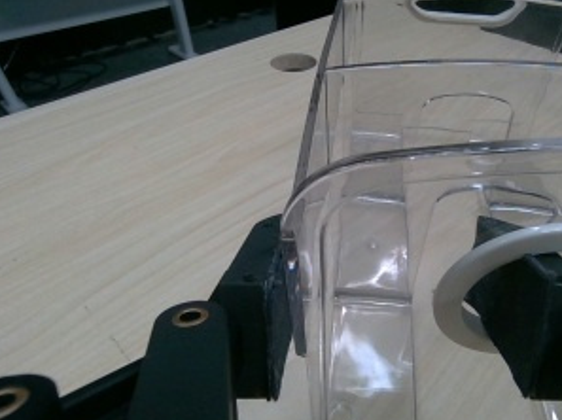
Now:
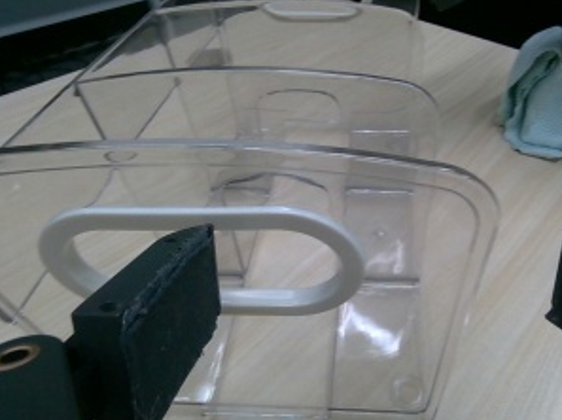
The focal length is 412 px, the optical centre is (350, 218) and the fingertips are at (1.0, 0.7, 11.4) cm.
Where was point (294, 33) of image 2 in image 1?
[440, 36]
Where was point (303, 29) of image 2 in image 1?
[450, 32]
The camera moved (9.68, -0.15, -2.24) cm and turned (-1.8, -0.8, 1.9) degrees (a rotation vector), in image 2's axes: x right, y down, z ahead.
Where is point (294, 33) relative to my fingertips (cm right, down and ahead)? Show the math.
In image 1: (440, 36)
Lens distortion: small
Corrected for the turn = (440, 36) rotated by (1.8, 0.8, -1.9) degrees = (441, 17)
Shift in x = 441 − 294 = 147 px
Pixels from centre = 441 − 350 = 91 px
Depth = (focal length × move right − pixels from centre × move ahead) / shift = (412 × 9.68 − 91 × (-2.24)) / 147 = (3988.16 − (-203.84)) / 147 = 4192 / 147 = 28.5 cm
Right of the camera = (x − centre x) × depth / focal length = (294 − 350) × 28.5 / 412 = -3.9 cm
Down from the camera = (y − centre y) × depth / focal length = (33 − 218) × 28.5 / 412 = -12.8 cm
From the fingertips = (right, down, depth) − fingertips = (-3.9, -12.8, 28.5) − (1.0, 0.7, 11.4) = (-4.9, -13.5, 17.1) cm
Between the fingers? no
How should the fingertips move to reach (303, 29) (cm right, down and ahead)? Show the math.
In image 1: (450, 32)
Lens distortion: small
Corrected for the turn = (450, 32) rotated by (1.8, 0.8, -1.9) degrees = (451, 12)
Shift in x = 451 − 303 = 148 px
Pixels from centre = 451 − 350 = 101 px
Depth = (focal length × move right − pixels from centre × move ahead) / shift = (412 × 9.68 − 101 × (-2.24)) / 148 = (3988.16 − (-226.24)) / 148 = 4214.4 / 148 = 28.5 cm
Right of the camera = (x − centre x) × depth / focal length = (303 − 350) × 28.5 / 412 = -3.3 cm
Down from the camera = (y − centre y) × depth / focal length = (29 − 218) × 28.5 / 412 = -13.1 cm
From the fingertips = (right, down, depth) − fingertips = (-3.3, -13.1, 28.5) − (1.0, 0.7, 11.4) = (-4.3, -13.8, 17.1) cm
Between the fingers? no
